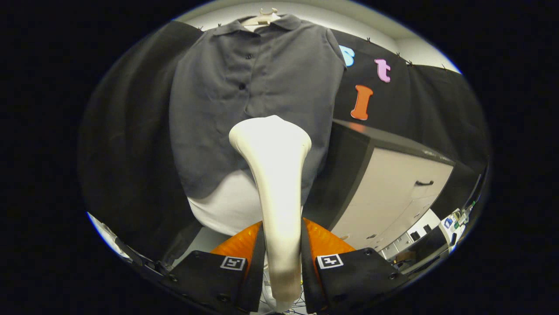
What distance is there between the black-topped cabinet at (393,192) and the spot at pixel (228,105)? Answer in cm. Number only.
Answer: 48
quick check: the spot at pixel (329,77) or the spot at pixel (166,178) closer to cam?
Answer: spot at pixel (329,77)
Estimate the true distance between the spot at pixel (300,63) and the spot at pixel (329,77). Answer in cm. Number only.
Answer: 8
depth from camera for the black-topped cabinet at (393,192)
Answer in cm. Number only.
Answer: 28
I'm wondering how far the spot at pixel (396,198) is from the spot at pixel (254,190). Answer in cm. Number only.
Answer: 40
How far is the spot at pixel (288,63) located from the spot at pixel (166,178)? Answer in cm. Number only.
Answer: 107
